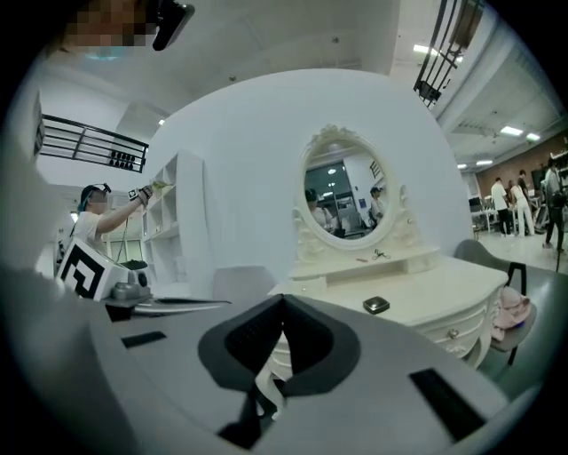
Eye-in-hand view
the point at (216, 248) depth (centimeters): 97.1
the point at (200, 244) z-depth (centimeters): 91.4
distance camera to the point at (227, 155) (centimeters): 94.6
